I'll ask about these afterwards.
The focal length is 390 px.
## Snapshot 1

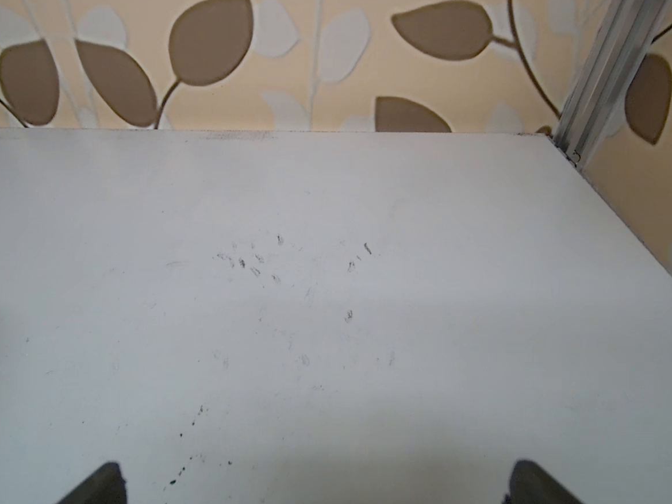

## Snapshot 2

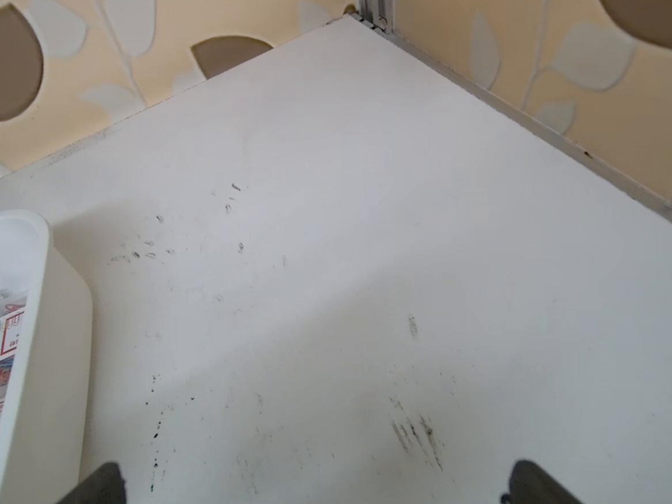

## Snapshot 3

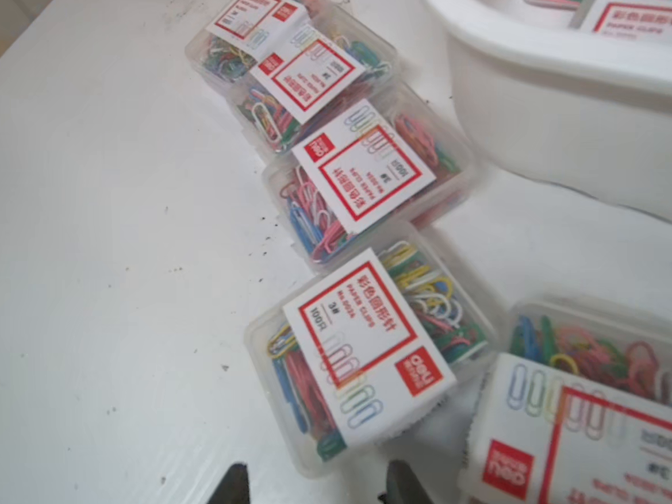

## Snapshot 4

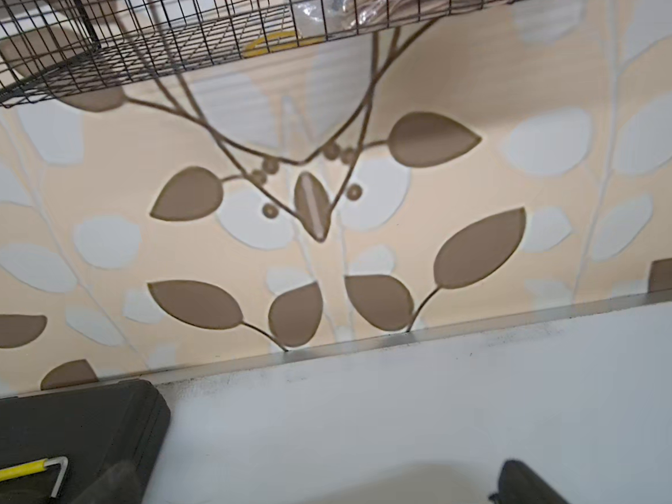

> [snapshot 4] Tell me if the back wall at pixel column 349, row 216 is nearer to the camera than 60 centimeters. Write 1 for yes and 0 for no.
1
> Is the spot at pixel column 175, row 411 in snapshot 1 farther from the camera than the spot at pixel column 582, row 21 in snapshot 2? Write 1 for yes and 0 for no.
0
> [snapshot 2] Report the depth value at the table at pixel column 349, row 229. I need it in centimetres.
29.4 centimeters
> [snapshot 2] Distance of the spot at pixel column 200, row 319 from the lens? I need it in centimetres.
26.5 centimeters
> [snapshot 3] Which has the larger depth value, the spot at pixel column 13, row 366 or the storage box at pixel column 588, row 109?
the spot at pixel column 13, row 366
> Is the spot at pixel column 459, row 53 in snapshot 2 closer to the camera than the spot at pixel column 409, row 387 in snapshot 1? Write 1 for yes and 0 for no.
0
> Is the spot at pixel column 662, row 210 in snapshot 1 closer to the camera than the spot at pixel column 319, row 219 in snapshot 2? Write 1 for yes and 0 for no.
0
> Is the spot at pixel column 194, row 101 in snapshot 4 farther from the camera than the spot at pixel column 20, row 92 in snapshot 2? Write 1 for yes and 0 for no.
0
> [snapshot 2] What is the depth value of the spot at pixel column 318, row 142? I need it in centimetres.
36.6 centimeters
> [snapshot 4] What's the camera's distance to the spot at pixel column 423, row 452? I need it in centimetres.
35.5 centimeters
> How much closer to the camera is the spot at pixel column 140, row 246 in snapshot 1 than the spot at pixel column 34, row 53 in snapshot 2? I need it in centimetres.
9.9 centimeters
